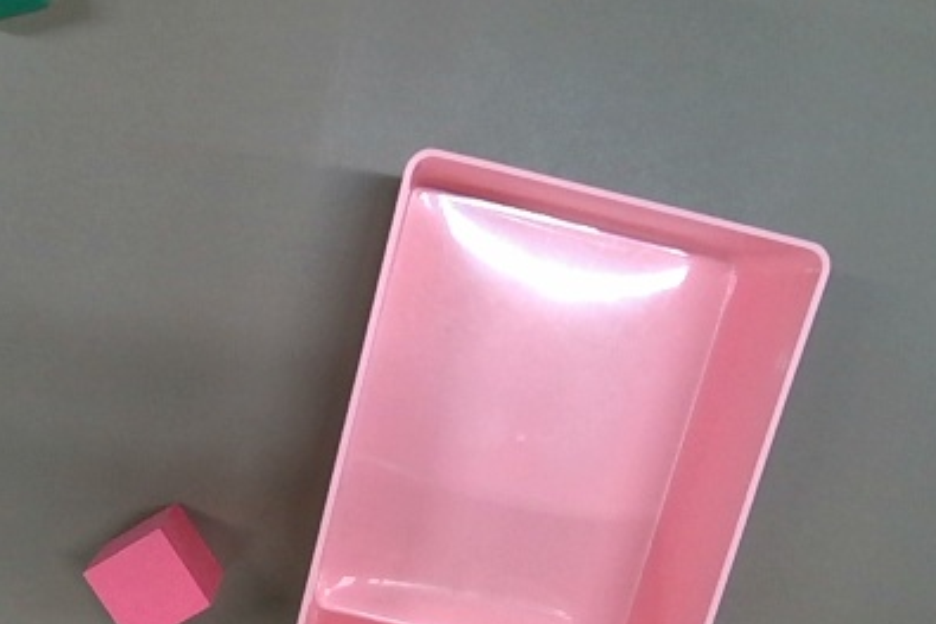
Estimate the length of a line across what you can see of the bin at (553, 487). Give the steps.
True span ≈ 25.5 cm
Edge pixels: (346, 413), (749, 510)
Apparent span = sqrt((749 - 346)^2 + (510 - 413)^2) = 415 px
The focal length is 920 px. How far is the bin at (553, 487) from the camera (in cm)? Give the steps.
Distance = focal length * true span / apparent span = 920 * 25.5 / 415 = 56.5 cm
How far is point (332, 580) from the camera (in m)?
0.640
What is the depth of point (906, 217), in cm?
58.5
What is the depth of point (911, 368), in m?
0.603
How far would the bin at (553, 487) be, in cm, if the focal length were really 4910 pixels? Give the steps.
Distance = focal length * true span / apparent span = 4910 * 25.5 / 415 = 301.7 cm
